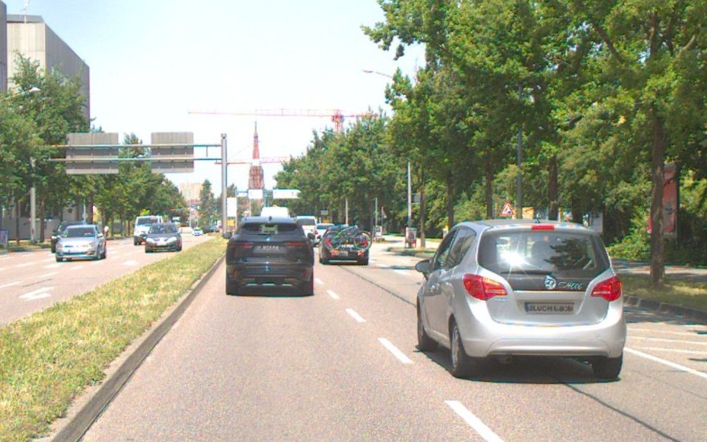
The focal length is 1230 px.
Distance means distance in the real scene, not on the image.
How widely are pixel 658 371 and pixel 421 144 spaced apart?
151 feet

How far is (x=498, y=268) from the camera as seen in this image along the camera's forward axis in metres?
11.9

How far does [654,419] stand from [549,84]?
2692 cm

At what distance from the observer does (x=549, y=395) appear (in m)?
11.5

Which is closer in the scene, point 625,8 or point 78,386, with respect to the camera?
point 78,386

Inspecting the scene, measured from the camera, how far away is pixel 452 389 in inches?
462

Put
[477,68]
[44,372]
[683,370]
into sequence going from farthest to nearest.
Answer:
[477,68] → [683,370] → [44,372]

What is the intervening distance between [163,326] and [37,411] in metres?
8.30

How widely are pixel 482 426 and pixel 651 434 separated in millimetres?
1269

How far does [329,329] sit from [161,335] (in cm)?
311

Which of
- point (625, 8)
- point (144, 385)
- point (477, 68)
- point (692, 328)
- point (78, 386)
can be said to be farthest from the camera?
point (477, 68)

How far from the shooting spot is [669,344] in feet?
54.3

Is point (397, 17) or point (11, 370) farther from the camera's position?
point (397, 17)

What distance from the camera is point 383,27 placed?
4014cm

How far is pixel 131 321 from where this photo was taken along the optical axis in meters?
15.9

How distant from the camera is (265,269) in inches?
1007

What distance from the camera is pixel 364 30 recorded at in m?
40.3

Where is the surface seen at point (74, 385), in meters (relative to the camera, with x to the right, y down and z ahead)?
(-2.18, 1.22, 9.50)

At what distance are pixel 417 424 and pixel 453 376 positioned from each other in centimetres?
306

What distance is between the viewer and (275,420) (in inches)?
380

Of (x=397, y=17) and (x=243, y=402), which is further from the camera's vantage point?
(x=397, y=17)

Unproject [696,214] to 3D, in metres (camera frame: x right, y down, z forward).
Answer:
(14.09, -0.28, 51.40)

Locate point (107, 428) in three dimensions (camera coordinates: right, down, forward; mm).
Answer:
(-1844, 1487, 9145)
